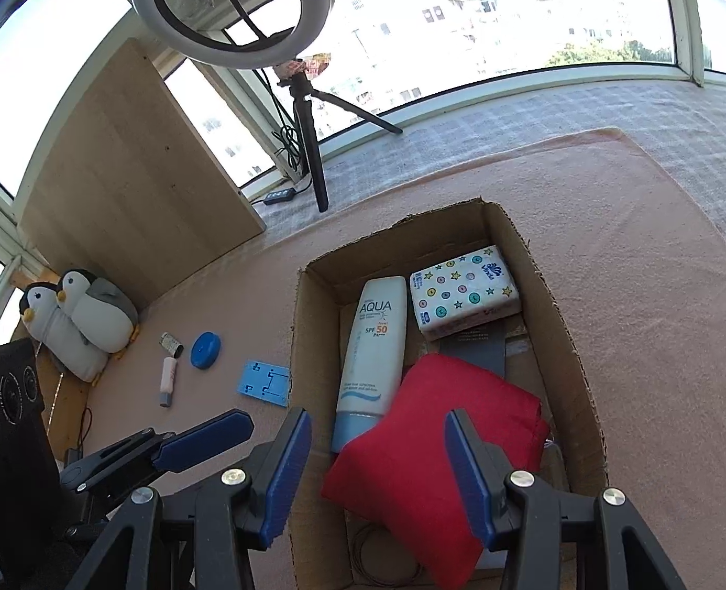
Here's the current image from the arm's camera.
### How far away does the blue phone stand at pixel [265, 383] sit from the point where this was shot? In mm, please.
296 mm or so.

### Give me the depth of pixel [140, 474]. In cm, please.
About 12.5 cm from the camera.

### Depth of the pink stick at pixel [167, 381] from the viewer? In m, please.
0.373 m or so.

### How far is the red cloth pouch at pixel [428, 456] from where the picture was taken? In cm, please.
About 14.9 cm.

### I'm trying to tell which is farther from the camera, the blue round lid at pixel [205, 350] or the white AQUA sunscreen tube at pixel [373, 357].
Looks like the blue round lid.

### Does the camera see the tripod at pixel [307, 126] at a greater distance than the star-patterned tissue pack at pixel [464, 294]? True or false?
True

